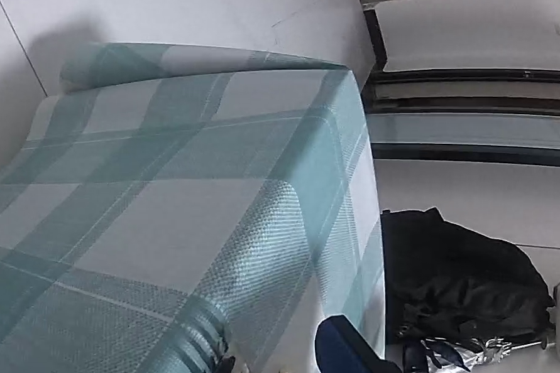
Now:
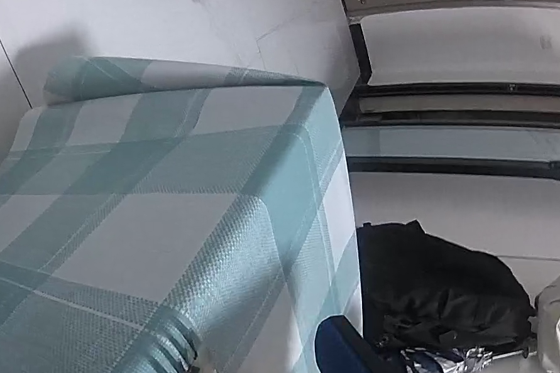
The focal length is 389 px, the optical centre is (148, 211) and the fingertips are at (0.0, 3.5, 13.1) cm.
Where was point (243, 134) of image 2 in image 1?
[268, 118]
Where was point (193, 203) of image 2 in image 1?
[219, 189]
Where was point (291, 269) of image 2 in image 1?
[319, 256]
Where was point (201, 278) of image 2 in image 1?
[231, 266]
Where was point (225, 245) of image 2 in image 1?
[255, 231]
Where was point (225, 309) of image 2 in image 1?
[255, 299]
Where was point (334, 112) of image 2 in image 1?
[358, 95]
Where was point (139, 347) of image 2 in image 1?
[169, 340]
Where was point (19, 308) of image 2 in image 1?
[39, 301]
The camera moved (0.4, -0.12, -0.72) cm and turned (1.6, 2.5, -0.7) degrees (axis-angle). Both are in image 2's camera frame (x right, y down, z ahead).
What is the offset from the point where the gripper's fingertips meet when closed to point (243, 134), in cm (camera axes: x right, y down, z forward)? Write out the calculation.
Match in image 1: (268, 118)
Lens distortion: small
Corrected for the turn = (268, 118) rotated by (-1.6, -2.5, 0.7) degrees = (250, 132)
Shift in x = 250 - 243 = 7 px, too small to triangulate
Depth: about 23.5 cm
Right of the camera: about 5.9 cm
Down from the camera: about -4.8 cm
From the fingertips = (right, down, depth) - fingertips = (5.9, -4.8, 23.5) - (0.0, 3.5, 13.1) = (5.9, -8.3, 10.4) cm
Between the fingers? no
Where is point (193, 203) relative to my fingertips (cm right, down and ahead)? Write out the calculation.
Match in image 1: (219, 189)
Lens distortion: small
Corrected for the turn = (219, 189) rotated by (-1.6, -2.5, 0.7) degrees = (202, 201)
Shift in x = 202 - 193 = 9 px, too small to triangulate
Depth: about 19.0 cm
Right of the camera = (x - centre x) * depth / focal length = (193 - 148) * 19.0 / 389 = 2.2 cm
Down from the camera = (y - centre y) * depth / focal length = (203 - 211) * 19.0 / 389 = -0.4 cm
From the fingertips = (right, down, depth) - fingertips = (2.2, -0.4, 19.0) - (0.0, 3.5, 13.1) = (2.2, -3.9, 5.9) cm
Between the fingers? no
